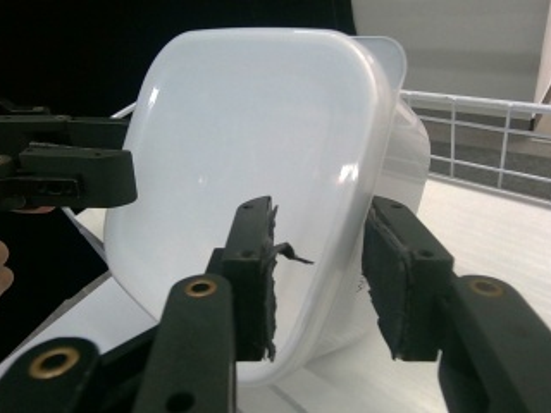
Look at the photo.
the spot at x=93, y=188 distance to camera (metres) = 0.15
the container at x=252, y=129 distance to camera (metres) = 0.15
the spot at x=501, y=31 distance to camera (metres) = 1.33
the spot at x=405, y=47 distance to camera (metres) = 1.62
